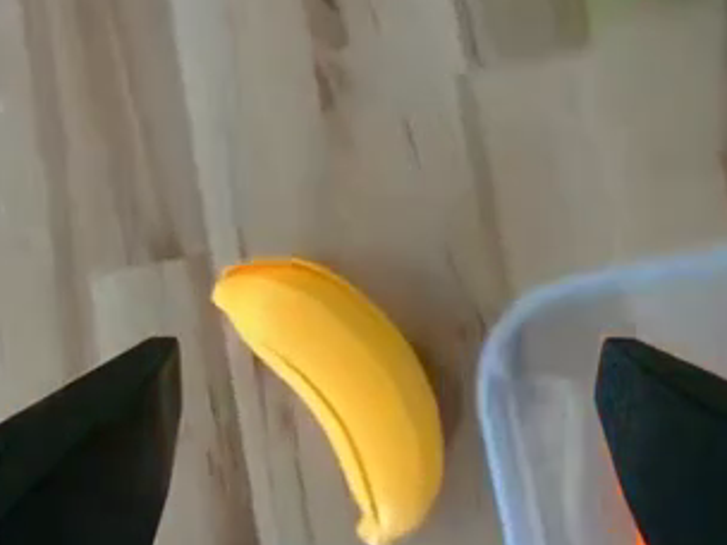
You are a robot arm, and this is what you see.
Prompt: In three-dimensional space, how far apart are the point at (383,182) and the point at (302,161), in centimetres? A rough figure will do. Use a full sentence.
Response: The distance from the point at (383,182) to the point at (302,161) is 3 centimeters.

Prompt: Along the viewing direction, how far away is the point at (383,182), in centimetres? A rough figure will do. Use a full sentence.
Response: The camera sees the point at (383,182) at a depth of 24 centimeters.

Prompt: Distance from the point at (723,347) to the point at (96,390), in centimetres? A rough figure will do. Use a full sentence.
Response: The direct distance between the point at (96,390) and the point at (723,347) works out to 20 centimeters.

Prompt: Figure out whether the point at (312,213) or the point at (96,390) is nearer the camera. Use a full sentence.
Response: From the camera's viewpoint, the closer of the point at (96,390) and the point at (312,213) is the point at (96,390).

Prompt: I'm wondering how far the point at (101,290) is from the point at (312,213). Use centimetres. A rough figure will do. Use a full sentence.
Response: Taking depth into account, the point at (312,213) and the point at (101,290) are 8 centimeters apart.

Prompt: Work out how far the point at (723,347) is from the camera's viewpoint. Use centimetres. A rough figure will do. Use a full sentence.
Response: The scene depth at the point at (723,347) is 24 centimeters.

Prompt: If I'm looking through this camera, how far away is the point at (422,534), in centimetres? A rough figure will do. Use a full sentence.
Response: The scene depth at the point at (422,534) is 25 centimeters.

